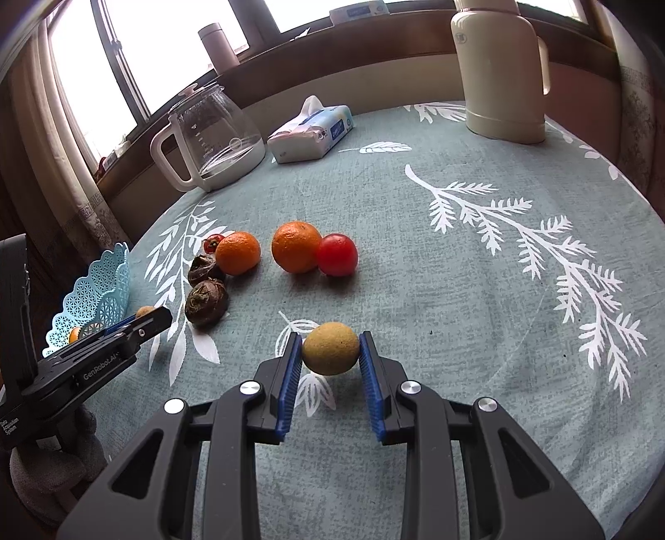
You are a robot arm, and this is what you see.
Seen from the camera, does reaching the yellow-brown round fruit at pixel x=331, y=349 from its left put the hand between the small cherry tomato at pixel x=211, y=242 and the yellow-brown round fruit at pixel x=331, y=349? Yes.
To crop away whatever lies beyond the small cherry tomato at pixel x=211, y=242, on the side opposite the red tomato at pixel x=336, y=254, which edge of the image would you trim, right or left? Left.
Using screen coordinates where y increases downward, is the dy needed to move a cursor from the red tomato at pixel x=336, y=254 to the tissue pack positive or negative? Negative.
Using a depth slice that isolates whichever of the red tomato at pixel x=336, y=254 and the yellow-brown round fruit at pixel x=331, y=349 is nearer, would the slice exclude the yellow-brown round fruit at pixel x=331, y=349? No.
